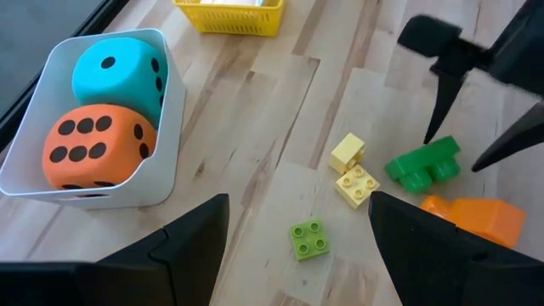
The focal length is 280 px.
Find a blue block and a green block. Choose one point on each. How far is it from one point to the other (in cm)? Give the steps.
Blue block: at (120, 76), depth ~ 28.4 cm
Green block: at (308, 237), depth ~ 25.8 cm
Difference in the image plane ~ 25.0 cm
Depth difference = 28.4 - 25.8 = 2.6 cm
Distance = sqrt(difference in the image plane**2 + depth difference**2) = sqrt(25.0**2 + 2.6**2) = 25.1 cm
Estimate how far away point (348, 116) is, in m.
0.331
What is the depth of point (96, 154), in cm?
24.8
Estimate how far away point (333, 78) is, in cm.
35.7
